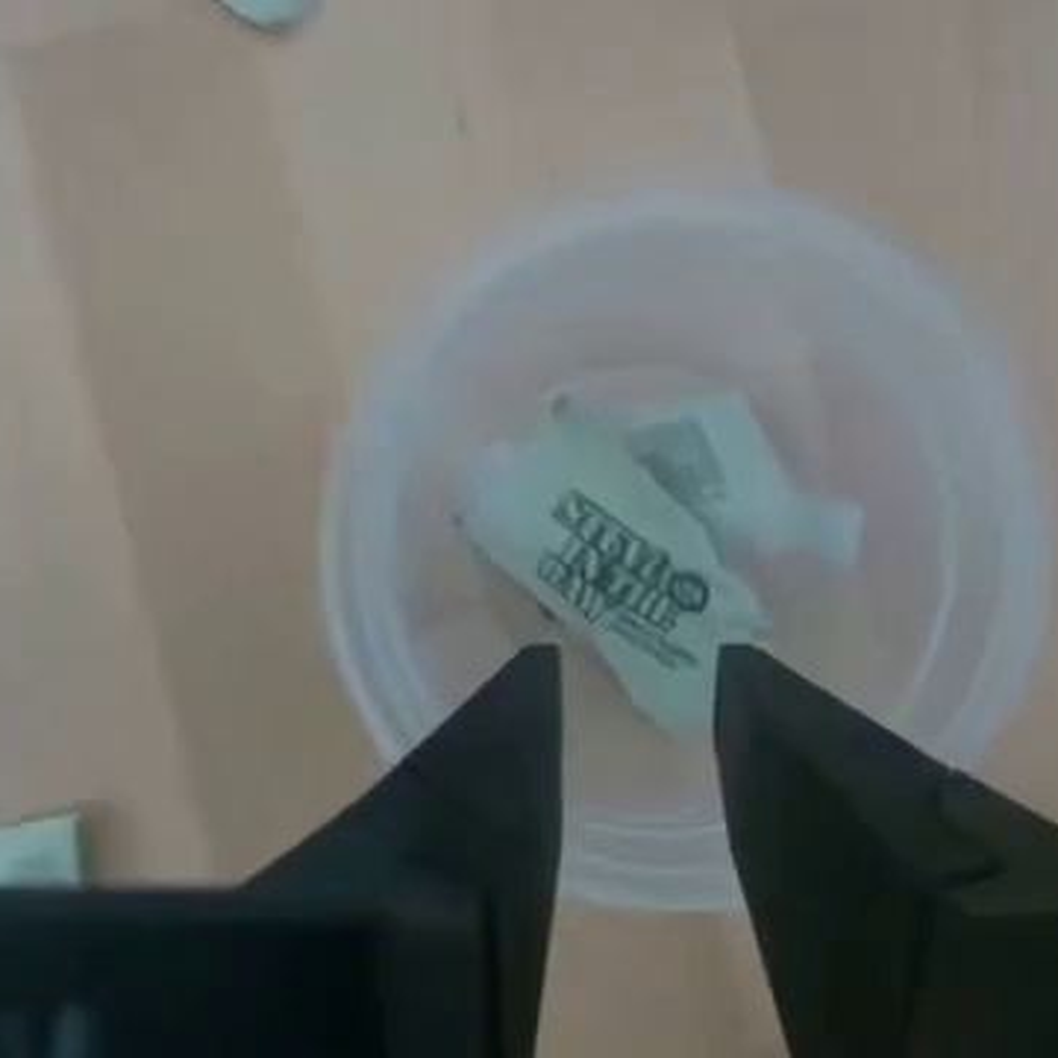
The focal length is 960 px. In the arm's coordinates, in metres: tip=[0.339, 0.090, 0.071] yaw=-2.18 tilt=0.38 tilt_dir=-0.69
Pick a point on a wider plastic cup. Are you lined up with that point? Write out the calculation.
Wider plastic cup: at (659, 324)
Spot straight below the gripper: (579, 632)
Gap right in the image ≈ 0.017 m
Gap up in the image ≈ 0.059 m
Image right, in the arm's axes = (cos(yaw), sin(yaw)) = (cos(-2.18), sin(-2.18)) = (-0.572, -0.820)
Image up, in the arm's axes = (-sin(yaw), cos(yaw)) = (0.820, -0.572)
Move = gap right · image right + gap up · image up = 0.017 · (-0.572, -0.820) + 0.059 · (0.820, -0.572) = (0.039, -0.048) m
Target = tip + move = (0.339, 0.090) + (0.039, -0.048) = (0.378, 0.042) m
Length of the move = √(0.039² + (-0.048)²) = 0.062 m
Lined up (within 0.02 m)? 0.062 ≥ 0.02, so no
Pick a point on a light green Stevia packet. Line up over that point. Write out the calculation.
Light green Stevia packet: at (574, 518)
Spot straight below the gripper: (579, 632)
Gap right in the image ≈ 0.000 m
Gap up in the image ≈ 0.022 m
Image right, in the arm's axes = (cos(yaw), sin(yaw)) = (cos(-2.18), sin(-2.18)) = (-0.572, -0.820)
Image up, in the arm's axes = (-sin(yaw), cos(yaw)) = (0.820, -0.572)
Move = gap right · image right + gap up · image up = 0.000 · (-0.572, -0.820) + 0.022 · (0.820, -0.572) = (0.018, -0.013) m
Target = tip + move = (0.339, 0.090) + (0.018, -0.013) = (0.357, 0.077) m
Length of the move = √(0.018² + (-0.013)²) = 0.022 m
Lined up before the move (within 0.02 m)? 0.022 ≥ 0.02, so no
